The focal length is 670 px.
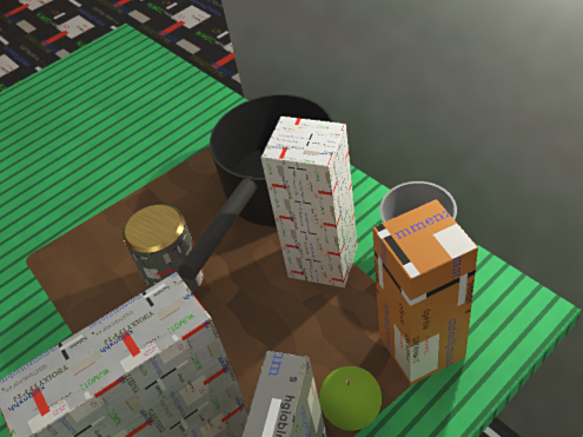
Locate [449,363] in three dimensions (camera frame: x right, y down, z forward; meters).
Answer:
(0.175, 0.160, 0.745)

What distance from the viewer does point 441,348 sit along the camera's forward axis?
2.331ft

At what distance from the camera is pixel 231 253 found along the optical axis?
89.7cm

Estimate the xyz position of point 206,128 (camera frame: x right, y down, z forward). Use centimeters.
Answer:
(-13.5, -14.3, 107.1)

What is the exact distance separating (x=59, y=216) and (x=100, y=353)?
0.47 metres

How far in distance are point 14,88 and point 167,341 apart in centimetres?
83.1

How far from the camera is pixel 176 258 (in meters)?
0.80

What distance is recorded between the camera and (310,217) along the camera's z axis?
2.459 feet

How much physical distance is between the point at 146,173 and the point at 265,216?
0.23m

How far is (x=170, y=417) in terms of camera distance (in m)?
0.62

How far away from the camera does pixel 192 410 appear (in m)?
0.64

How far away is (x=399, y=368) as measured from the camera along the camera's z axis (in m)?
0.76

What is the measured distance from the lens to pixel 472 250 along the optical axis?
603 mm

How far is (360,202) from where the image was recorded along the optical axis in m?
0.93

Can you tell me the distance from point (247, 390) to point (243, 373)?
22 millimetres

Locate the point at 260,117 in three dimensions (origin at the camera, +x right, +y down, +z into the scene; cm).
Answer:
(-4.5, -14.8, 97.8)
